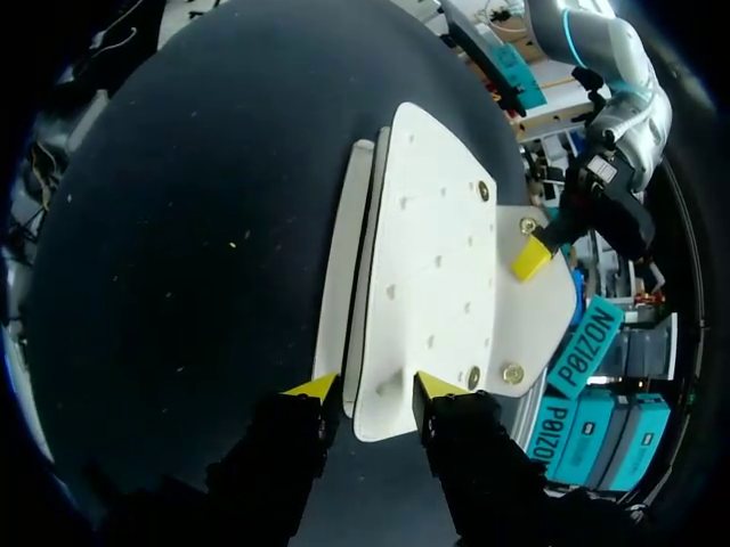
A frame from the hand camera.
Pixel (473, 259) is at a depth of 7 inches.
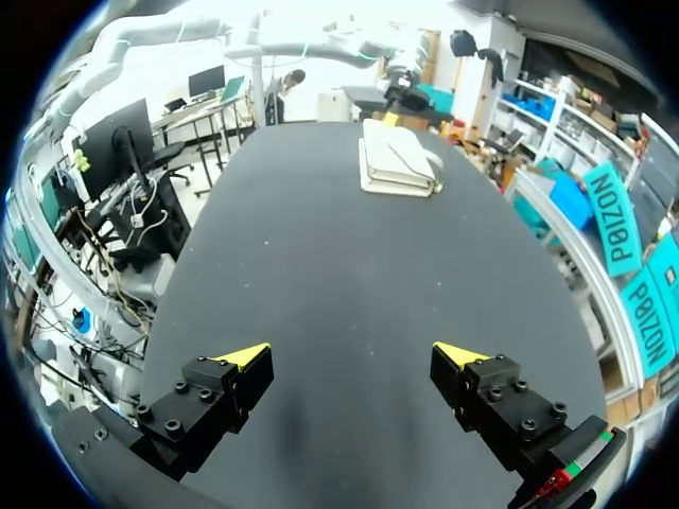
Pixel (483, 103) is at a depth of 90 inches.
